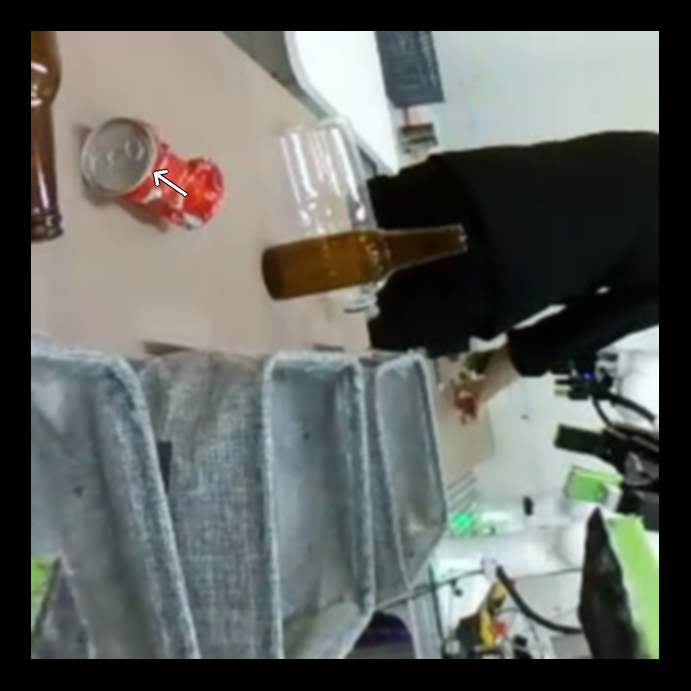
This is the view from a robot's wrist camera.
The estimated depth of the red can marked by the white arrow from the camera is 58.9 centimeters.
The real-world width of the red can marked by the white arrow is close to 5.5 centimeters.
